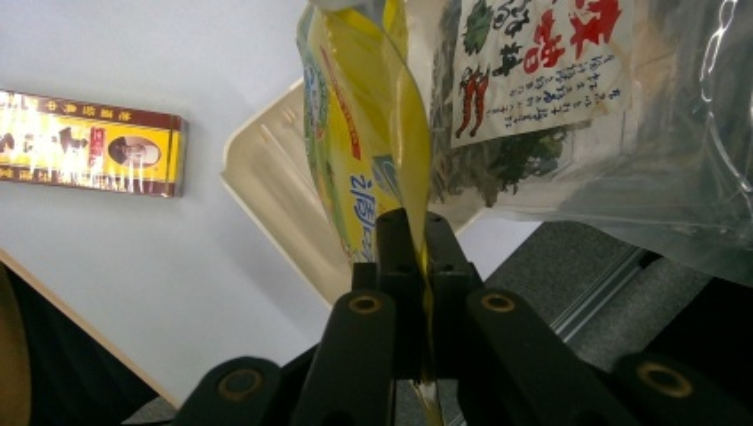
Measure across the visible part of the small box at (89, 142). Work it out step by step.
True span ≈ 5.7 cm
Edges: (85, 186), (94, 103)
Span in the image = √((94 − 85)² + (186 − 103)²) = 83 px
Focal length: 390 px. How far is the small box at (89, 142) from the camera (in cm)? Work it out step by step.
Depth = focal length × true span / span in the image = 390 × 5.7 / 83 = 26.8 cm
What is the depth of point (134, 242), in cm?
29.2
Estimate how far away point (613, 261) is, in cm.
116.5
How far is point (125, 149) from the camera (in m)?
0.265
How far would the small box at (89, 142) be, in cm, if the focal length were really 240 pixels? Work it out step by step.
Depth = focal length × true span / span in the image = 240 × 5.7 / 83 = 16.5 cm
